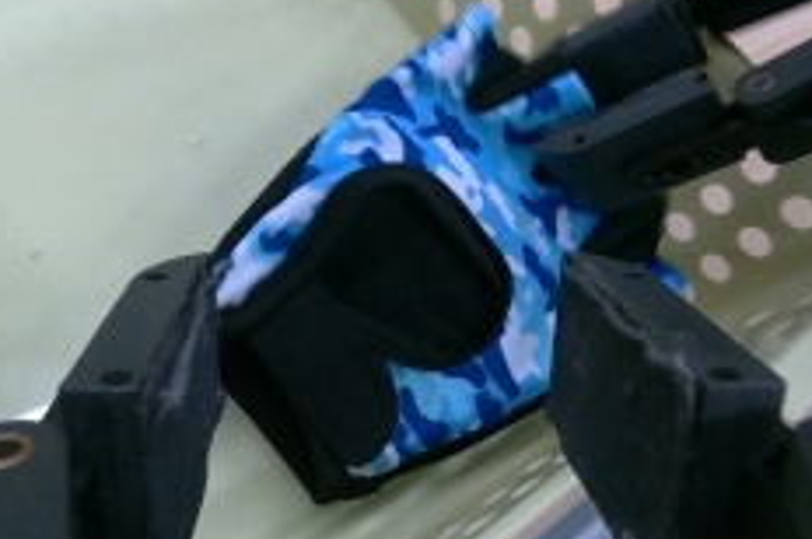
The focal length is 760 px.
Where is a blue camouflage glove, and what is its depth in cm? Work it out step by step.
Pixel: (404, 239)
Edge pixels: (245, 410), (536, 180)
Span in the image = √((536 − 245)² + (410 − 180)²) = 371 px
True span ≈ 9.2 cm
Distance from the camera = focal length × true span ÷ span in the image = 760 × 9.2 ÷ 371 = 18.8 cm
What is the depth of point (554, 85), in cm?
18.6
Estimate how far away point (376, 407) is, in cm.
18.2
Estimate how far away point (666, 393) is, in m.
0.073
